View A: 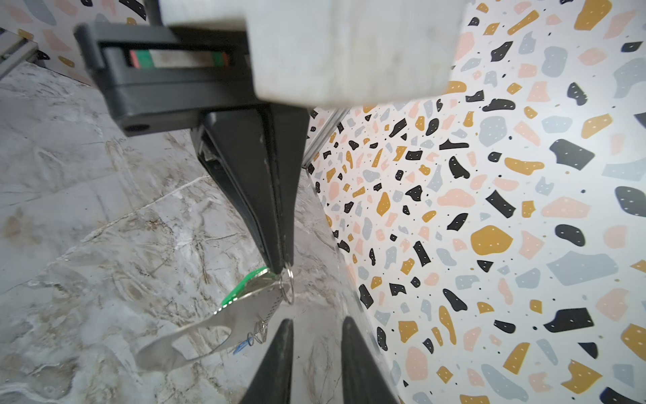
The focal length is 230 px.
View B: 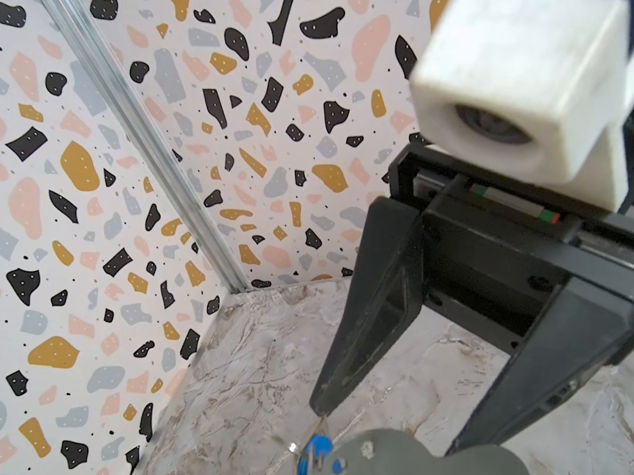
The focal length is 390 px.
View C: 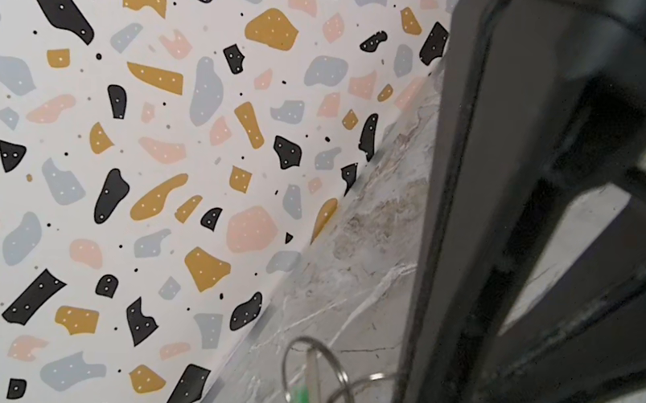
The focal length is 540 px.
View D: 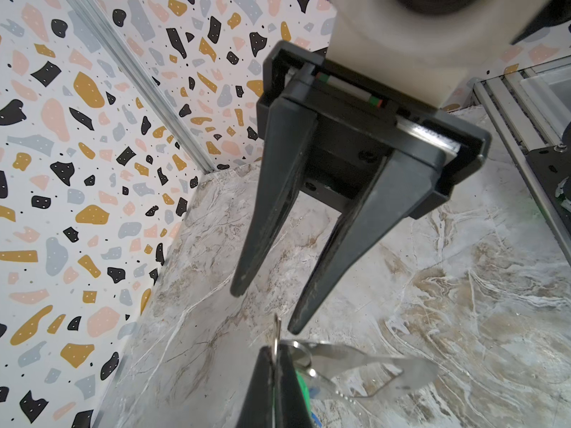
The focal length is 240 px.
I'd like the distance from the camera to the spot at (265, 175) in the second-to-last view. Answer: I'd say 60.8 cm.
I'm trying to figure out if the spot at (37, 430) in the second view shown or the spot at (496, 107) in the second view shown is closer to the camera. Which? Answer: The spot at (496, 107) in the second view shown is closest.
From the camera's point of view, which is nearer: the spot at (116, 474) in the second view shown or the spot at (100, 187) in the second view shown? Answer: Pretty sure it's the spot at (116, 474) in the second view shown.
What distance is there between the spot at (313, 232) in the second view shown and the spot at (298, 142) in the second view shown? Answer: 16.0 cm or so.
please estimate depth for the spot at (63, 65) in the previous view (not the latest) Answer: The camera is 46.9 cm from the spot at (63, 65) in the previous view (not the latest).
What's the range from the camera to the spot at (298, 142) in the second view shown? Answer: Depth: 64.9 cm.
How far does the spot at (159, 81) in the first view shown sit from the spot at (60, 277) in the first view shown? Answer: They're about 36.4 cm apart.
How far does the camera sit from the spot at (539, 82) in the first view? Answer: Estimated at 44.0 cm.
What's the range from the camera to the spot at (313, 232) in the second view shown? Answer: Its depth is about 73.6 cm.
